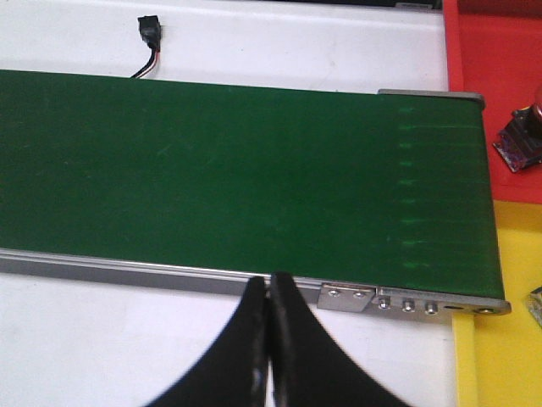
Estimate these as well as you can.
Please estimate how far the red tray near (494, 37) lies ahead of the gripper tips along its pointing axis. Projected onto the approach axis, the distance from the fingertips to the red tray near (494, 37) comes to 360 millimeters.
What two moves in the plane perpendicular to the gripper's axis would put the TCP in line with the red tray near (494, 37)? To line the gripper up with the red tray near (494, 37) in its own frame, it should move 224 millimeters right and 69 millimeters up.
